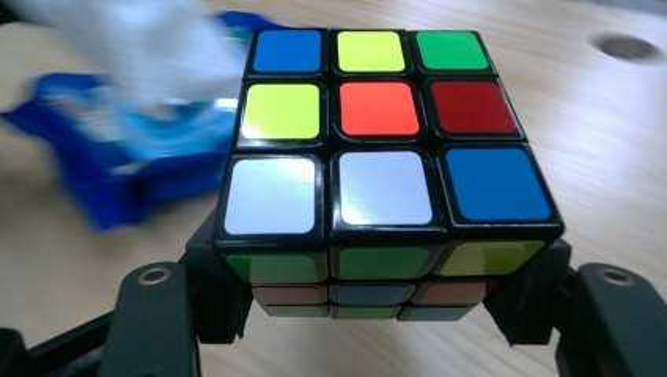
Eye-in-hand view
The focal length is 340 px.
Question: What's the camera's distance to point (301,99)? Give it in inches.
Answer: 2.9in

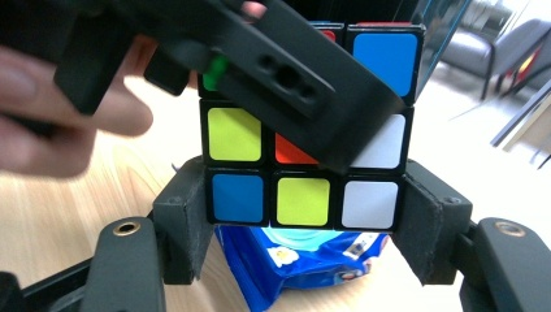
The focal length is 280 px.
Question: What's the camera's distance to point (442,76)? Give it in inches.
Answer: 124.6in

